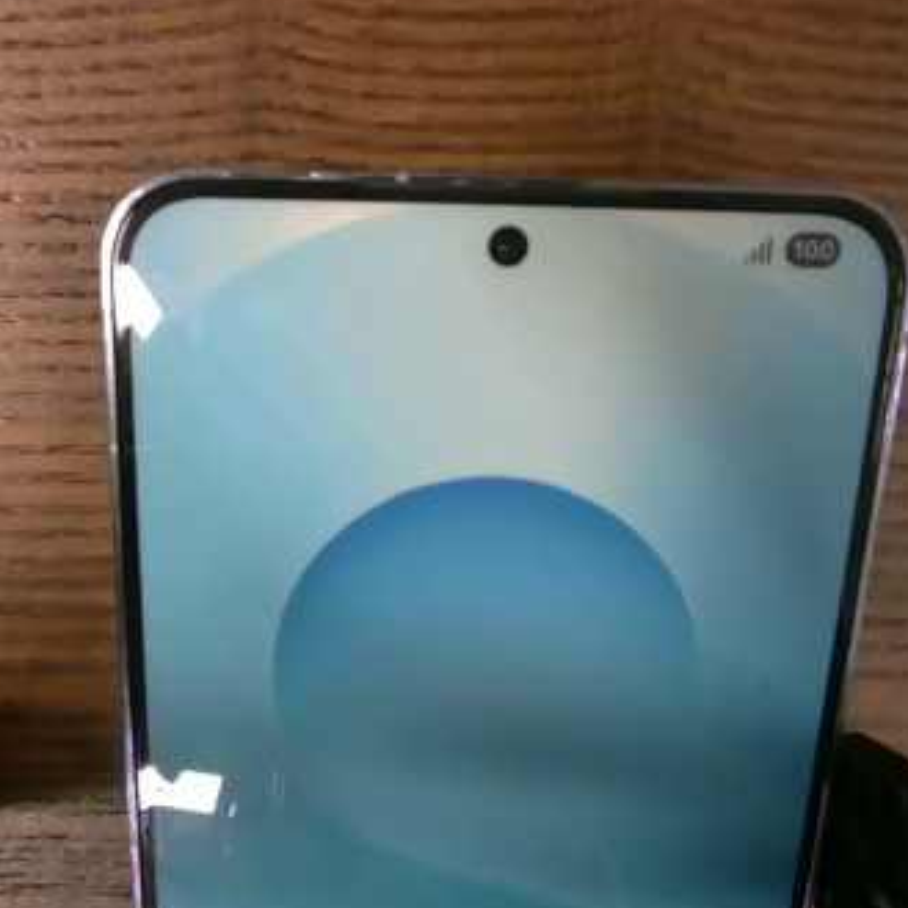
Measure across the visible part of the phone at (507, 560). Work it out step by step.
True size ≈ 7.4 cm
Edges: (120, 560), (865, 560)
Size in pixels = 865 - 120 = 745 px
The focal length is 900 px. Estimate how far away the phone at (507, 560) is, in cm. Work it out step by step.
Distance from the camera = focal length * true size / size in pixels = 900 * 7.4 / 745 = 8.9 cm
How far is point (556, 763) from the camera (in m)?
0.092
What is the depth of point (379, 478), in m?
0.085
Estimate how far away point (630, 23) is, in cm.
8.1
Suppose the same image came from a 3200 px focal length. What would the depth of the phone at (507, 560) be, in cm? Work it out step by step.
Distance from the camera = focal length * true size / size in pixels = 3200 * 7.4 / 745 = 31.8 cm
